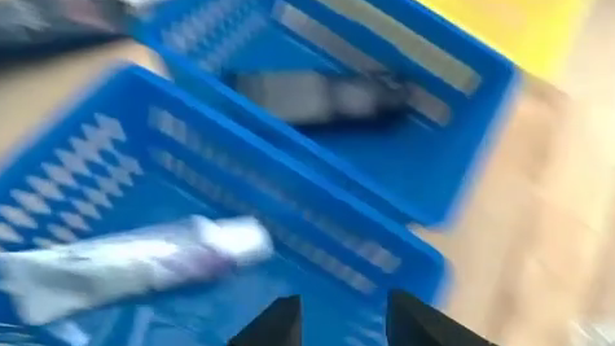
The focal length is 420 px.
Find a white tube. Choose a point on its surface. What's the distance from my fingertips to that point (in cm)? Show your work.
Where the fingertips would meet: at (341, 304), depth ≈ 11.0 cm
White tube: at (131, 267), depth ≈ 16.7 cm
Ahead = object depth - fingertip depth = 16.7 - 11.0 = 5.7 cm
Right of the fingertips ≈ -7.8 cm
Down from the fingertips ≈ -0.4 cm
Distance = sqrt(ahead^2 + right^2 + down^2) = sqrt(5.7^2 + (-7.8)^2 + (-0.4)^2) = 9.7 cm
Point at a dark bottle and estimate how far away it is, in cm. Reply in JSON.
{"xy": [325, 97], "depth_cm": 22.4}
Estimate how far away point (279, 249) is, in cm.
20.1
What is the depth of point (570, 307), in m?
0.229
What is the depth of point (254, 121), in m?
0.171
